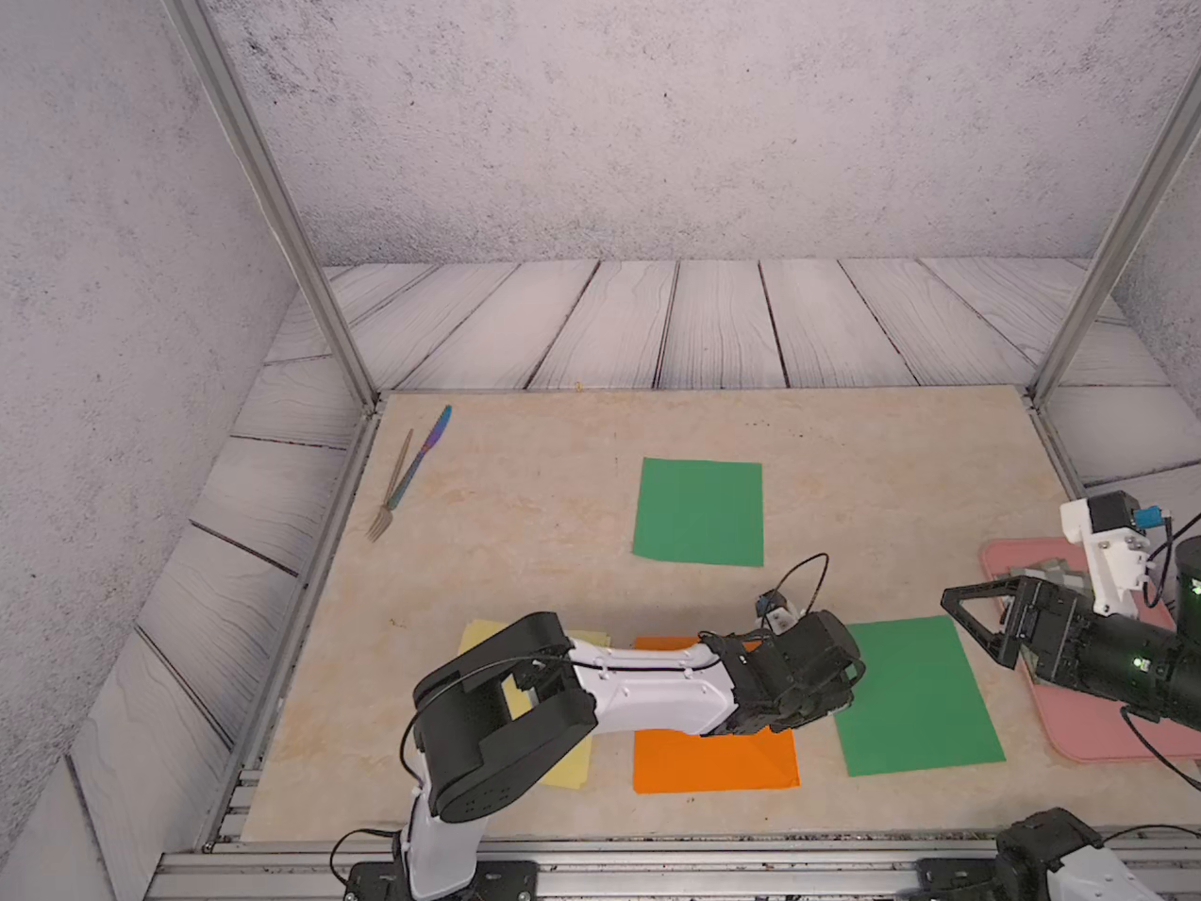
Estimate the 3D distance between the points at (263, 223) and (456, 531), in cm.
50.2
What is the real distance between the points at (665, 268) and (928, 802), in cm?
79.2
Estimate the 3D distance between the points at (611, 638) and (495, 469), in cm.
34.9
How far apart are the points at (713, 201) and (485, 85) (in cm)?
33.3
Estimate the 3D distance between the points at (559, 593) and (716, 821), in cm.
35.3
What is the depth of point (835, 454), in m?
1.154
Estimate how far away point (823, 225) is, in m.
1.041
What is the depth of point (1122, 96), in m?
0.898
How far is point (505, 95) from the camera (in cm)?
89.8
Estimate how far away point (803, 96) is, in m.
0.903
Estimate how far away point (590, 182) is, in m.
0.989
